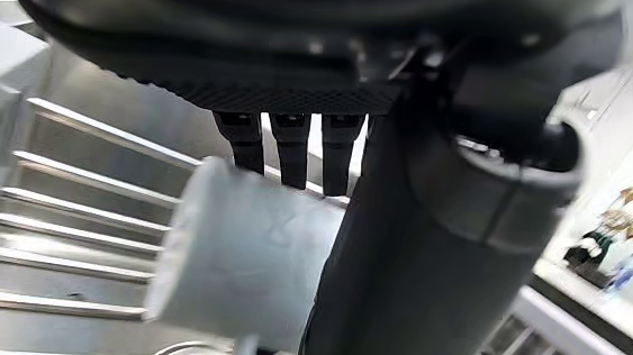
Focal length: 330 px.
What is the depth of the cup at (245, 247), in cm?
11.1
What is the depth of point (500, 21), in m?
0.040
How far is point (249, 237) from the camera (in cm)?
11.0
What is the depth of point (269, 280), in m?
0.111
